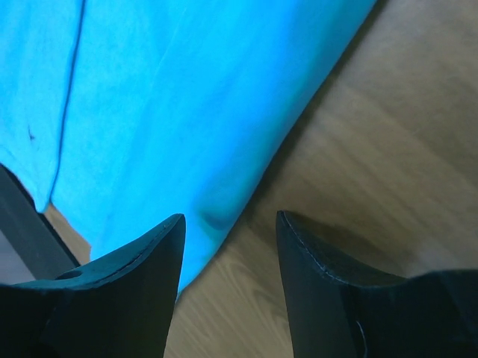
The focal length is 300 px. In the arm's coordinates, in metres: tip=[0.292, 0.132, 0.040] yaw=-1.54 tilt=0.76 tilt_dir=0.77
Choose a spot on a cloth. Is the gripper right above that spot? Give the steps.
Cloth: pixel (148, 111)
Spot straight below the gripper: (235, 215)
Error right in the picture ≈ -0.061 m
Error up in the picture ≈ 0.051 m
Picture right, in the arm's axes = (cos(yaw), sin(yaw)) = (cos(-1.54), sin(-1.54)) = (0.031, -1.000)
Picture up, in the arm's axes = (-sin(yaw), cos(yaw)) = (1.000, 0.031)
Move = error right × picture right + error up × picture up = -0.061 × (0.031, -1.000) + 0.051 × (1.000, 0.031) = (0.049, 0.063) m
Goal = tip + move = (0.292, 0.132) + (0.049, 0.063) = (0.341, 0.195) m
Length of the move = √(0.049² + 0.063²) = 0.080 m
Lined up (within 0.02 m)? 0.080 ≥ 0.02, so no
